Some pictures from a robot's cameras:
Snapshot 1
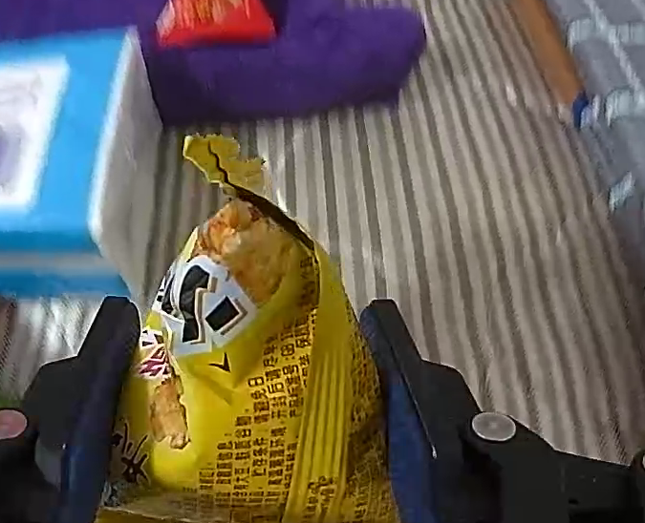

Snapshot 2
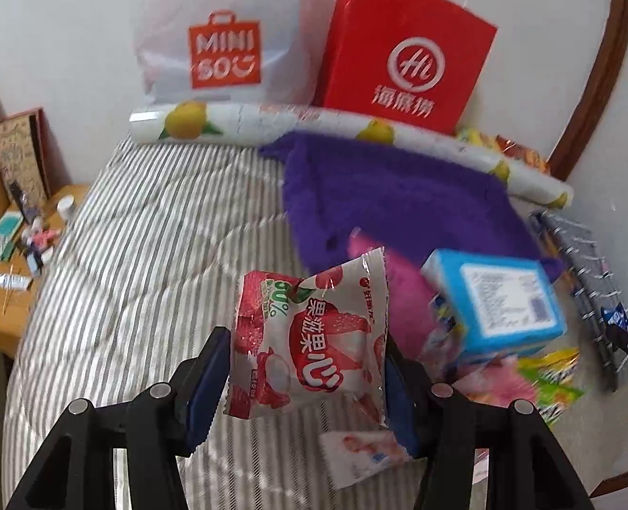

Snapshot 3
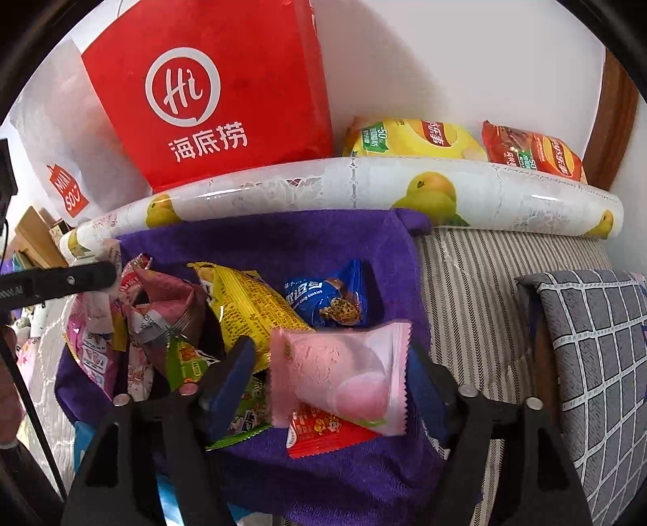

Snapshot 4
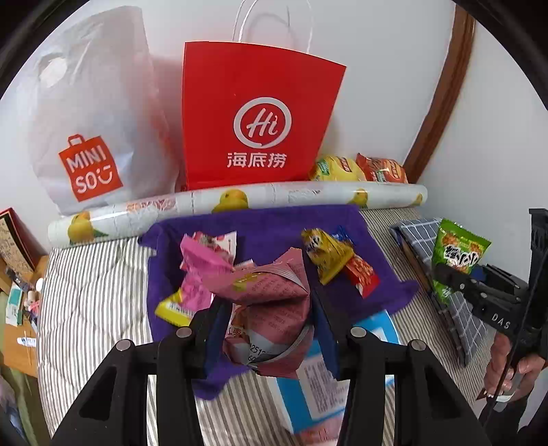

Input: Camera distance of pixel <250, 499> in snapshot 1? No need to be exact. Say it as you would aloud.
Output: nine centimetres
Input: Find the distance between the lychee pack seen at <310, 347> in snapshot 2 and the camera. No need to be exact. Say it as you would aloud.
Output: eleven centimetres
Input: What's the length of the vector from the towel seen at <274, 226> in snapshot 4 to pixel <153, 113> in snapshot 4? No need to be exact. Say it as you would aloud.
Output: twenty-six centimetres
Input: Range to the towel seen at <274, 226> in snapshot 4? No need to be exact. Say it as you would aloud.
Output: thirty-four centimetres
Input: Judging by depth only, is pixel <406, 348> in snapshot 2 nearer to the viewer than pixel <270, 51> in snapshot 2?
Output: yes
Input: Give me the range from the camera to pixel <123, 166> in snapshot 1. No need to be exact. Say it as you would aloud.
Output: nineteen centimetres
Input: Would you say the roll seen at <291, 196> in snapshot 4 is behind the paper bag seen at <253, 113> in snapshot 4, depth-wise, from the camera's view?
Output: yes
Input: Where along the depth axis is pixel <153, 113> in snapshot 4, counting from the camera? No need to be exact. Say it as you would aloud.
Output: twenty-two centimetres
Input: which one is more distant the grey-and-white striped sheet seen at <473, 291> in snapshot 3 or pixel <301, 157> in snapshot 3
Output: pixel <301, 157> in snapshot 3
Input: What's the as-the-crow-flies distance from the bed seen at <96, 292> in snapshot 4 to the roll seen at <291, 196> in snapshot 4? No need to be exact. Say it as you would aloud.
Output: thirty-three centimetres
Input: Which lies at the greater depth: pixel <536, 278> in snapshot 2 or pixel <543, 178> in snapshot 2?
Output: pixel <543, 178> in snapshot 2
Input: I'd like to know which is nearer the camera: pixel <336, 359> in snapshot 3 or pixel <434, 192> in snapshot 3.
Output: pixel <336, 359> in snapshot 3
